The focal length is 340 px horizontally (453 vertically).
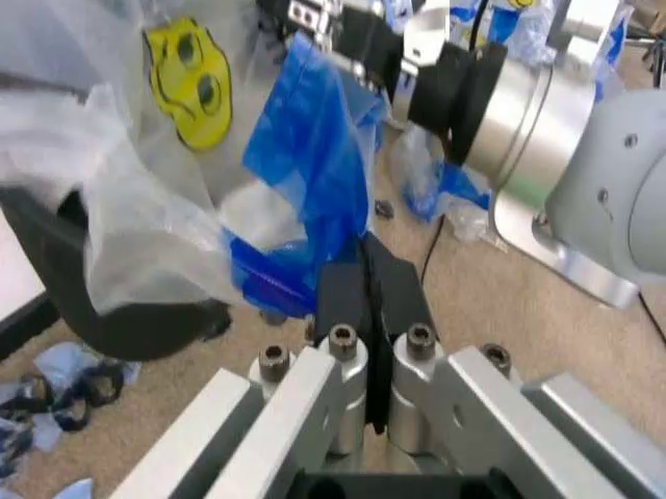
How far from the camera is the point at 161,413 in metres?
0.50

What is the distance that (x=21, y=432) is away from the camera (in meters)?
0.44

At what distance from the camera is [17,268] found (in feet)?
1.44

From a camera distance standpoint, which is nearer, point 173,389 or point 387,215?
point 173,389

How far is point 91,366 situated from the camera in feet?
1.61

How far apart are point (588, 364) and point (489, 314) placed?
9.52 inches

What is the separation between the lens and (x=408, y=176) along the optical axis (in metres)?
0.85

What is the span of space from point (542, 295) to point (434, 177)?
34.4cm

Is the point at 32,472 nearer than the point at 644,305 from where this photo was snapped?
Yes

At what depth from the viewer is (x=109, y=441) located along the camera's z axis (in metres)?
0.46

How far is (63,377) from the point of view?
47.4 cm

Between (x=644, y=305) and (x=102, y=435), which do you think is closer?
(x=102, y=435)

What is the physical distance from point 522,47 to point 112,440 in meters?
0.92

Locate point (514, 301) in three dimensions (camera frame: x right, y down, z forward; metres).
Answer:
(0.430, 0.092, 0.791)

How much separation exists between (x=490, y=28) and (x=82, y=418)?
3.076ft

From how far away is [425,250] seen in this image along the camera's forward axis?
0.80 meters

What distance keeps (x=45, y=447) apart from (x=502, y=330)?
32.08 inches

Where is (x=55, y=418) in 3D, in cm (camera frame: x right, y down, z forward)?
(-37.4, 17.2, 45.3)

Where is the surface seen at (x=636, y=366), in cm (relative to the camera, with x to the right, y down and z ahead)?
(71.6, 20.6, 78.9)

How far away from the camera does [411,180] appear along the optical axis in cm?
84.3

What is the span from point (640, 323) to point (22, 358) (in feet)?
4.22
